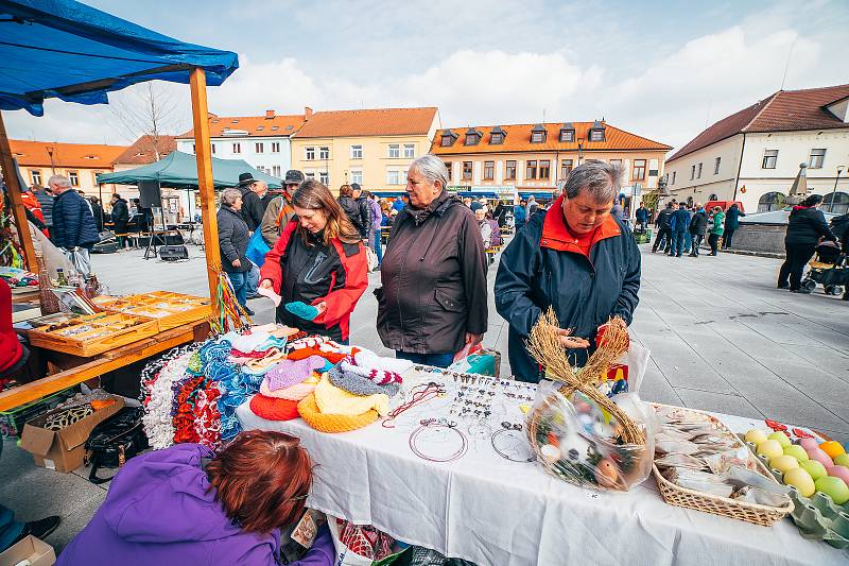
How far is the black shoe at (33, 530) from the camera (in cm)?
201.2
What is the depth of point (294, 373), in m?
1.762
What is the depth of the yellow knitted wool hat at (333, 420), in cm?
147.5
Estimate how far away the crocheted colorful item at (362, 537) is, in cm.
155.7
